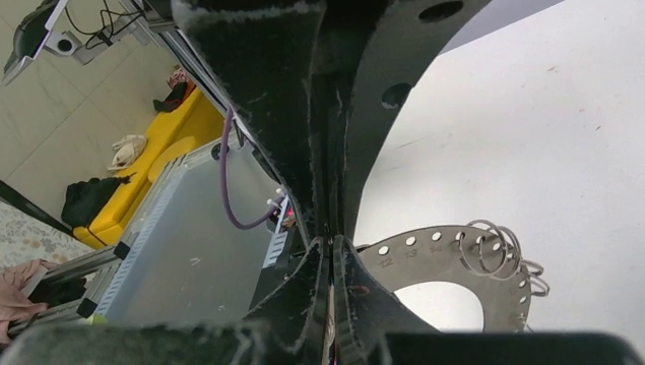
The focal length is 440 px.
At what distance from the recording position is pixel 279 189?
669mm

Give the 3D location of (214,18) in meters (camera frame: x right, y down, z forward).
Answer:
(-0.015, -0.023, 0.062)

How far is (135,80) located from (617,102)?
3.351 metres

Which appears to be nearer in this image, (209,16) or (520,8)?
(209,16)

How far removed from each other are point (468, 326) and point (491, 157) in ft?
0.670

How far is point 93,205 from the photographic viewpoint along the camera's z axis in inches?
97.32

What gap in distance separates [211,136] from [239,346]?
310.2 cm

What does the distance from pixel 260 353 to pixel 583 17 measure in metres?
0.676

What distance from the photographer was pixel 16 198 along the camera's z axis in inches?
93.19

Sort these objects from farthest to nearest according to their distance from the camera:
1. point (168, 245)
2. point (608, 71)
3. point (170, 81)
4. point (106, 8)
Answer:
point (170, 81)
point (106, 8)
point (168, 245)
point (608, 71)

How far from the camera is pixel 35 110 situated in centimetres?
257.3

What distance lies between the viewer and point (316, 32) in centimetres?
7.0

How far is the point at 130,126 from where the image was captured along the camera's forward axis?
10.227 feet

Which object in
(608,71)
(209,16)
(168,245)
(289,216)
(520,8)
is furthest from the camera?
(168,245)

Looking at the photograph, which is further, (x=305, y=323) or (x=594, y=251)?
(x=594, y=251)

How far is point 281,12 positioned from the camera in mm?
64

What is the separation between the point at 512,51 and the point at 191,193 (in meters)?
0.617

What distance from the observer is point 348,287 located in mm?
96

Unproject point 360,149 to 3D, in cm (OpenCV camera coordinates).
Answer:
(1.0, -0.9, 12.0)

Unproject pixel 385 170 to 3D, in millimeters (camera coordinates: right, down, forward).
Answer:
(82, -16, 568)

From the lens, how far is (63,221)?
249.9cm

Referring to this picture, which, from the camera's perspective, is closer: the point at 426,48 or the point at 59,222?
the point at 426,48

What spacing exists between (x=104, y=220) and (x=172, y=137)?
684 mm
